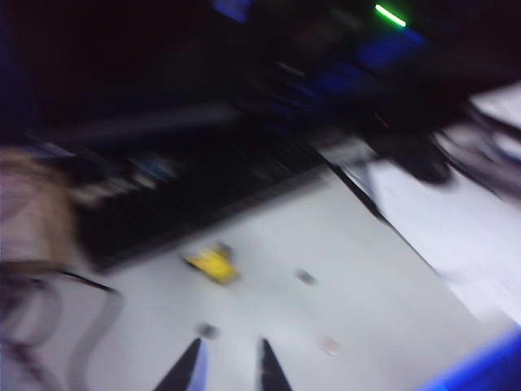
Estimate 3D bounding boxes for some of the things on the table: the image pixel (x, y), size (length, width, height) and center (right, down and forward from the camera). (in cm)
1. yellow object: [214, 262]; [7.2, 6.1, 2.4]; [-6.6, 9.0, 51.9] cm

